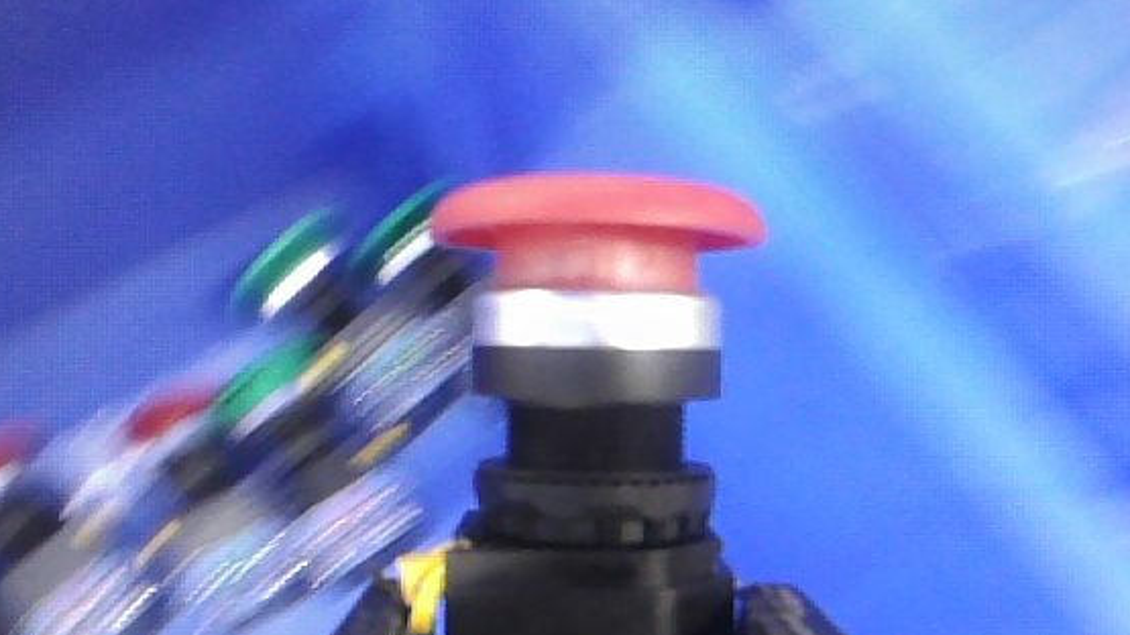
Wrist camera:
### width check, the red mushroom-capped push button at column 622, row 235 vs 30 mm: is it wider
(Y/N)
N

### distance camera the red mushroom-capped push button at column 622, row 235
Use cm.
10.5 cm

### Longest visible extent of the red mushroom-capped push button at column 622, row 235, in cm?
3.7 cm

